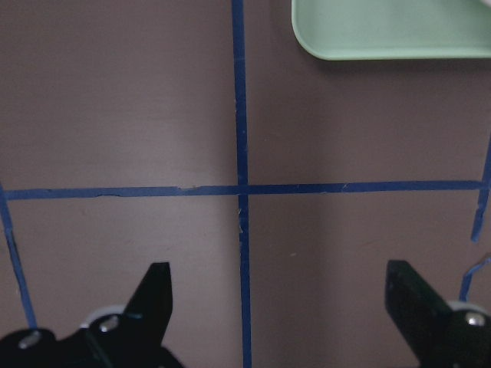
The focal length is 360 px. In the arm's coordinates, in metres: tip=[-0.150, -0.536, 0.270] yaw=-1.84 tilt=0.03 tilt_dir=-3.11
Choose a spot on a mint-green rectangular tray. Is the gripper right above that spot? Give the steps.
Mint-green rectangular tray: at (336, 30)
Spot straight below the gripper: (267, 182)
Error right in the picture ≈ 0.053 m
Error up in the picture ≈ 0.123 m
Picture right, in the arm's axes = (cos(yaw), sin(yaw)) = (cos(-1.84), sin(-1.84)) = (-0.266, -0.964)
Picture up, in the arm's axes = (-sin(yaw), cos(yaw)) = (0.964, -0.266)
Move = error right × picture right + error up × picture up = 0.053 × (-0.266, -0.964) + 0.123 × (0.964, -0.266) = (0.104, -0.084) m
Goal = tip + move = (-0.150, -0.536) + (0.104, -0.084) = (-0.046, -0.620) m
Length of the move = √(0.104² + (-0.084)²) = 0.134 m
Lined up (within 0.02 m)? 0.134 ≥ 0.02, so no
